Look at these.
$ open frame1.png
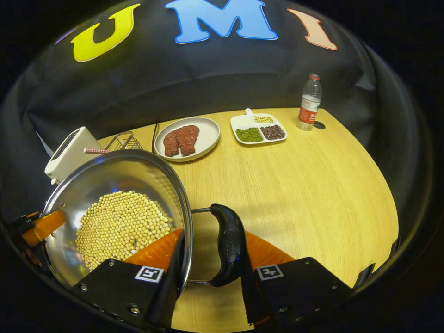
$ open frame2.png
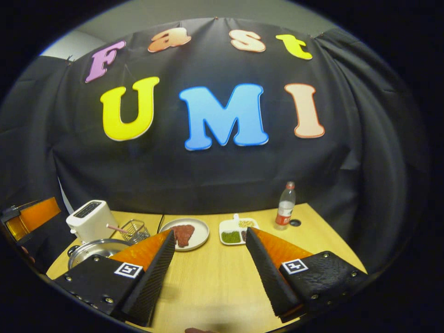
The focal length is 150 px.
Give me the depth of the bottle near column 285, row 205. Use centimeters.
49.2
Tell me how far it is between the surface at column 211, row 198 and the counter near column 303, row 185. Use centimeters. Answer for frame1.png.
21.0
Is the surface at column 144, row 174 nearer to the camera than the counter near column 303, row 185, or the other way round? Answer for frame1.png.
surface at column 144, row 174
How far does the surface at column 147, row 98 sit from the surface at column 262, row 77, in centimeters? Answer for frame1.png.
43.5
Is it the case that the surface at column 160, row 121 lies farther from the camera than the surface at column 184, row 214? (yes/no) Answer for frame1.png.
Yes
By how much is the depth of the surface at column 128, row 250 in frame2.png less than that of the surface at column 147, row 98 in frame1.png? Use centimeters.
36.4
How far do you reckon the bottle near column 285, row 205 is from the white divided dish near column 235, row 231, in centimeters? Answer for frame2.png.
21.8
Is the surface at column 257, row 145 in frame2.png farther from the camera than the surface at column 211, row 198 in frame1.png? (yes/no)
Yes
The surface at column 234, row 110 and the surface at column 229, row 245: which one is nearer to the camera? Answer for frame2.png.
surface at column 229, row 245
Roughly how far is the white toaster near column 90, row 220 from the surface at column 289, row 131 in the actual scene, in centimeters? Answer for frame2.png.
90.2
